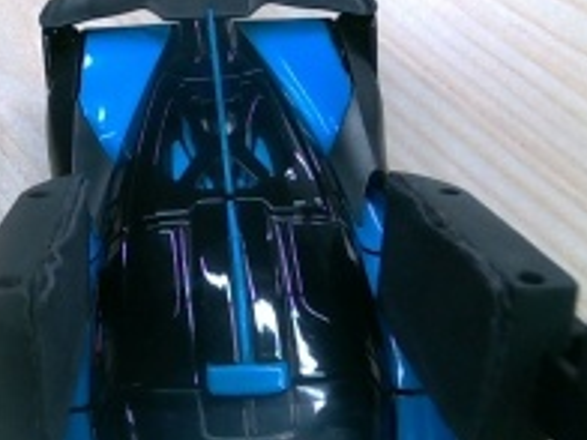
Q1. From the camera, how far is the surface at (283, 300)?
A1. approx. 3.4 inches

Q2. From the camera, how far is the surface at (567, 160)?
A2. approx. 6.4 inches

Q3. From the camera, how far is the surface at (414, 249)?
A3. approx. 3.4 inches

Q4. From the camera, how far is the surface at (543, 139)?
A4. approx. 6.5 inches

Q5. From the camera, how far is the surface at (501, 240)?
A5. approx. 3.1 inches

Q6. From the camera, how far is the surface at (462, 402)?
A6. approx. 3.1 inches

